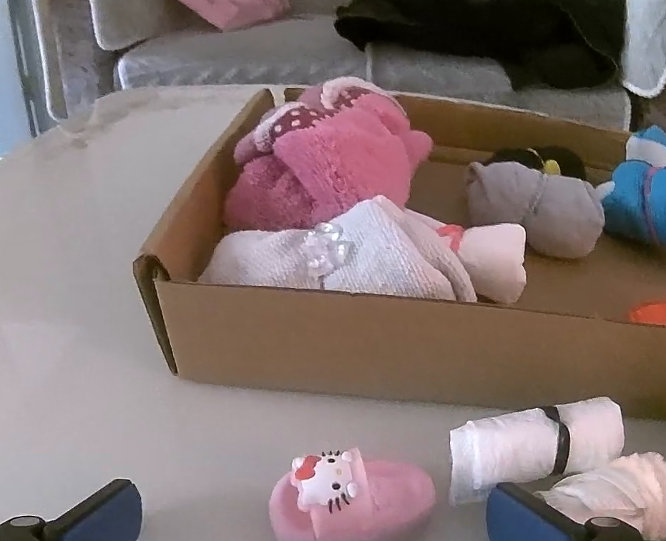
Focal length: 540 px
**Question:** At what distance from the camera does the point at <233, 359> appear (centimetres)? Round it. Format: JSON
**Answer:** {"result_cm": 18}

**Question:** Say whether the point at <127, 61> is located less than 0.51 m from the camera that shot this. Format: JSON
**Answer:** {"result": false}

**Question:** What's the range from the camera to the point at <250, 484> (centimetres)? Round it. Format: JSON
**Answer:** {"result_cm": 15}

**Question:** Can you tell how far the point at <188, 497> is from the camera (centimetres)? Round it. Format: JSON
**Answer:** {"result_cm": 15}

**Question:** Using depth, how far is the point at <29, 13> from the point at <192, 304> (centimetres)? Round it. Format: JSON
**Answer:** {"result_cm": 210}

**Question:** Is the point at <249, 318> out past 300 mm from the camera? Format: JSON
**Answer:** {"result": false}

